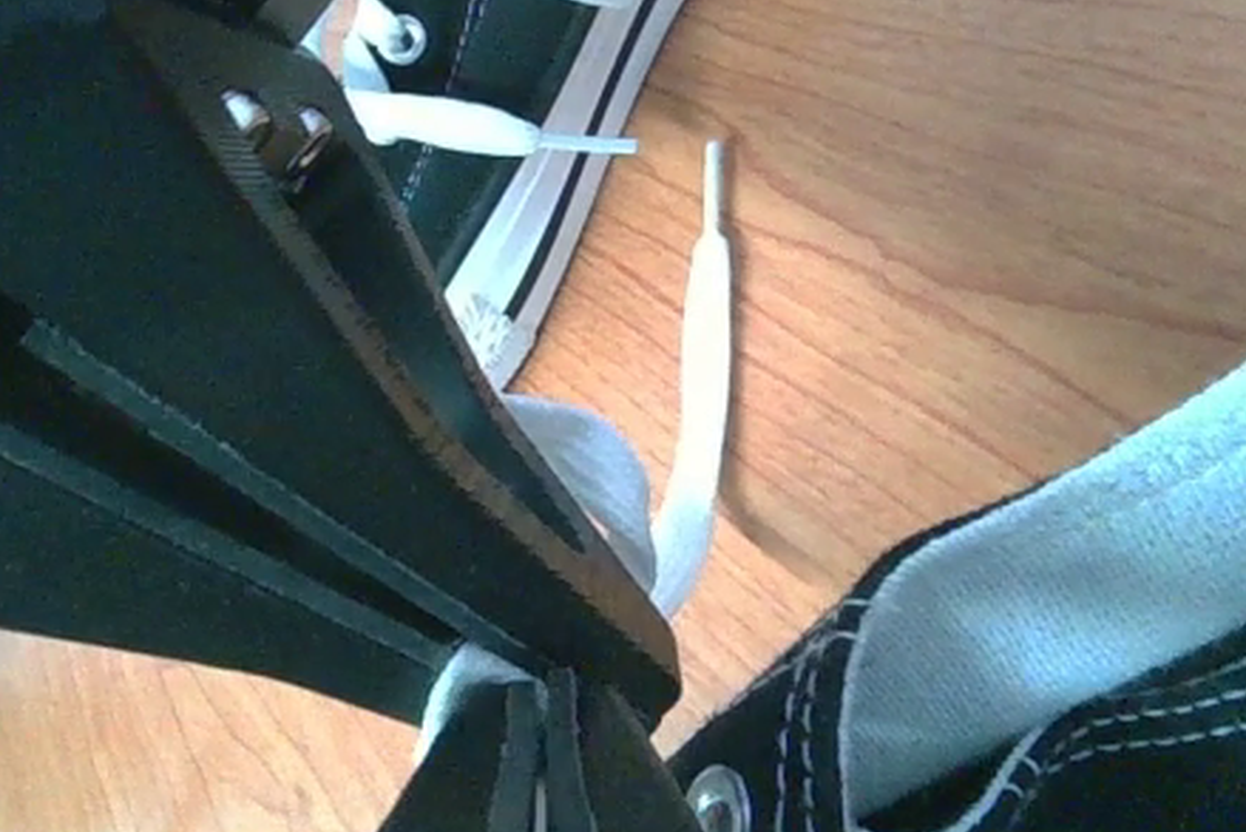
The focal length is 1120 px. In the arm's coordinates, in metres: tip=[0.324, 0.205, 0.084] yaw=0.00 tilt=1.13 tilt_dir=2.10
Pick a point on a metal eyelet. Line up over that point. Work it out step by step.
Metal eyelet: pixel (716, 793)
Spot straight below the gripper: (974, 789)
Error right in the image ~ 0.006 m, after correcting for the viewing angle (in raw pixels, the point is left of the landing spot)
Error up in the image ~ -0.004 m
Image right, in the arm's axes = (cos(yaw), sin(yaw)) = (cos(0.00), sin(0.00)) = (1.000, 0.000)
Image up, in the arm's axes = (-sin(yaw), cos(yaw)) = (0.000, 1.000)
Move = error right * image right + error up * image up = 0.006 * (1.000, 0.000) + (-0.004) * (0.000, 1.000) = (0.006, -0.004) m
Goal = tip + move = (0.324, 0.205) + (0.006, -0.004) = (0.330, 0.201) m
Distance to move = sqrt(0.006**2 + (-0.004)**2) = 0.007 m
Lined up before the move (within 0.02 m)? 0.007 < 0.02, so yes
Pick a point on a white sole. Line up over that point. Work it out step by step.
White sole: pixel (509, 268)
Spot straight below the gripper: (974, 789)
Error right in the image ~ -0.070 m
Error up in the image ~ 0.098 m
Image right, in the arm's axes = (cos(yaw), sin(yaw)) = (cos(0.00), sin(0.00)) = (1.000, 0.000)
Image up, in the arm's axes = (-sin(yaw), cos(yaw)) = (0.000, 1.000)
Move = error right * image right + error up * image up = -0.070 * (1.000, 0.000) + 0.098 * (0.000, 1.000) = (-0.070, 0.098) m
Goal = tip + move = (0.324, 0.205) + (-0.070, 0.098) = (0.254, 0.303) m
Distance to move = sqrt((-0.070)**2 + 0.098**2) = 0.120 m
Lined up before the move (within 0.02 m)? 0.120 >= 0.02, so no
